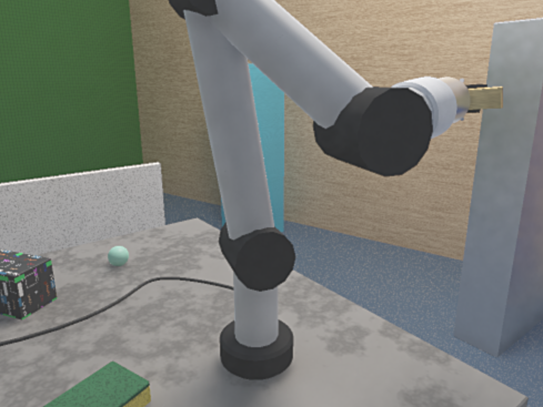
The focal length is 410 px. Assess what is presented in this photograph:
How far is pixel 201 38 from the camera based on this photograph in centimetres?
40.2

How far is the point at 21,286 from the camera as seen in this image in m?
0.63

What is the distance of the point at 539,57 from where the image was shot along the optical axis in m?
1.56

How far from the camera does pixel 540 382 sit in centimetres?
178.5

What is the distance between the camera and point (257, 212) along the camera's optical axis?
46.8 cm

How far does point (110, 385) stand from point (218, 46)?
1.275ft

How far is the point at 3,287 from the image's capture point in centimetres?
62.9

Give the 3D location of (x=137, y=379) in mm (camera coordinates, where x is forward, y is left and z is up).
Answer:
(475, 154, -201)

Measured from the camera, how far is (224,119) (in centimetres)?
42.8

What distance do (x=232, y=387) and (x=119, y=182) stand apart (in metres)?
0.84

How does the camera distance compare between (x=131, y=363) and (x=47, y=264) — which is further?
(x=47, y=264)

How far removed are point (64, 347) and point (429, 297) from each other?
2.25 m

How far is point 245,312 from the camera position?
0.51 m

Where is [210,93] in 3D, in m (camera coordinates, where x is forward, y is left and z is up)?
(0.423, 0.064, 0.115)

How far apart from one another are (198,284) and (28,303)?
0.887ft

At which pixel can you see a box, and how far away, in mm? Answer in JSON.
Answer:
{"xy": [7, 283], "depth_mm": 624}
